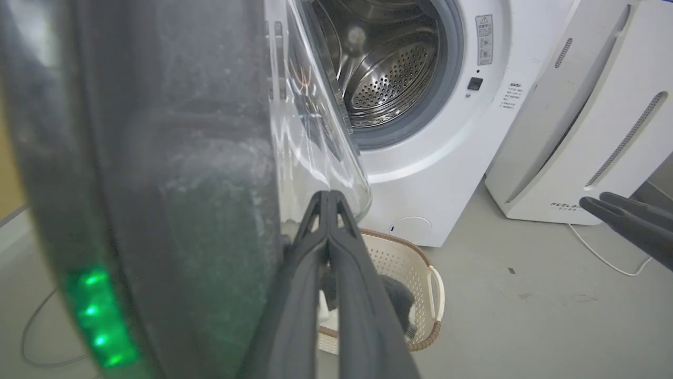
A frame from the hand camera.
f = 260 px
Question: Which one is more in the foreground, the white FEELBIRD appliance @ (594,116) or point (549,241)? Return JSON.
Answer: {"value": "white FEELBIRD appliance @ (594,116)"}

